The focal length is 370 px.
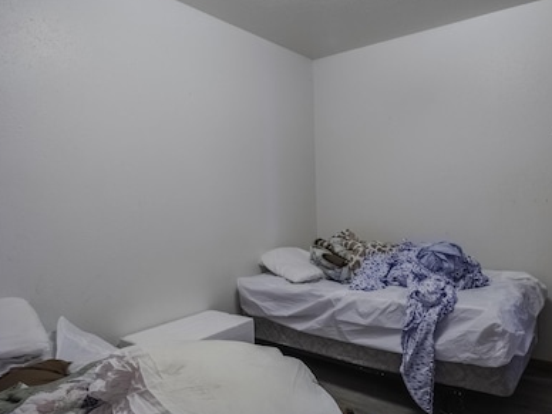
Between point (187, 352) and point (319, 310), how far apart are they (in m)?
1.42

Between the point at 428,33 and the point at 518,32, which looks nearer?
the point at 518,32

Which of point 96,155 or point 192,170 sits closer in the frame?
point 96,155

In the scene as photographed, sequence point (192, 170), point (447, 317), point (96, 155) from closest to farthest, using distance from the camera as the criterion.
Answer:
point (447, 317), point (96, 155), point (192, 170)

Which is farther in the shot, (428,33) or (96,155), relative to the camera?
(428,33)

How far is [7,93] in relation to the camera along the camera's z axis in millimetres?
1903

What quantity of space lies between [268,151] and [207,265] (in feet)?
3.26

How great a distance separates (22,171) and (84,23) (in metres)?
0.82

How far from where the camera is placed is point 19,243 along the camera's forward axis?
196 cm

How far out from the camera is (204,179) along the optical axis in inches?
104

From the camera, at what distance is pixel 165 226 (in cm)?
247

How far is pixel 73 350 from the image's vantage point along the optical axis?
178cm

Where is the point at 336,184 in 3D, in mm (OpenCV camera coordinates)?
(573, -212, 3344)

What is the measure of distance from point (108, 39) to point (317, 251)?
1.80 meters

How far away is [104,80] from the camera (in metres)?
2.18

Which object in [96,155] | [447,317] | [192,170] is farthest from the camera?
[192,170]

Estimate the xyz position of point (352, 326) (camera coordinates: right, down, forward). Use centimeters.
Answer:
(46, 68, 215)

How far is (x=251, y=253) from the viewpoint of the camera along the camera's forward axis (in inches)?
116

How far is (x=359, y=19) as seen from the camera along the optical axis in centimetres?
253

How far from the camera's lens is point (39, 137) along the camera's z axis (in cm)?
200

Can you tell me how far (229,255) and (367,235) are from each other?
3.78ft

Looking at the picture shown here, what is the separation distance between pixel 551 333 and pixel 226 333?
2.04m

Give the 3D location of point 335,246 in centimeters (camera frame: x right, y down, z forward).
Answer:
(44, 28, 267)
